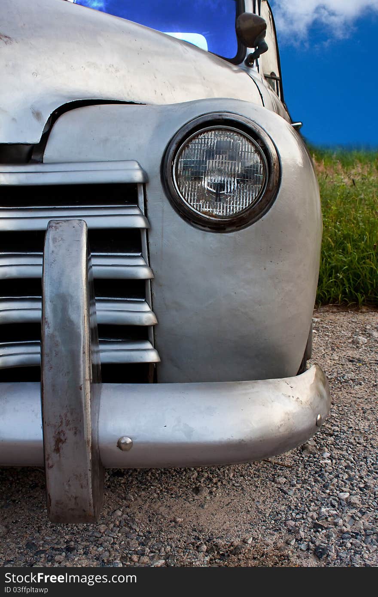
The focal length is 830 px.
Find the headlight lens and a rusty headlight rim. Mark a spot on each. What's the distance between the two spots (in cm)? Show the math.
Headlight lens: at (220, 172), depth ~ 156.9 cm
Rusty headlight rim: at (263, 150), depth ~ 157.2 cm
Difference across the image ~ 9.2 cm
Depth difference = 157.2 - 156.9 = 0.3 cm
Distance = sqrt(difference across the image**2 + depth difference**2) = sqrt(9.2**2 + 0.3**2) = 9.2 cm
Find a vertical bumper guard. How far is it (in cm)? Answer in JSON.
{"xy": [70, 377], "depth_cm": 140.4}
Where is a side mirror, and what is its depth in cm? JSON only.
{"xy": [252, 35], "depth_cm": 230.7}
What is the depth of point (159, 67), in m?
2.049
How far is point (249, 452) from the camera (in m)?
1.539
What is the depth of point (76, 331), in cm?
140.7
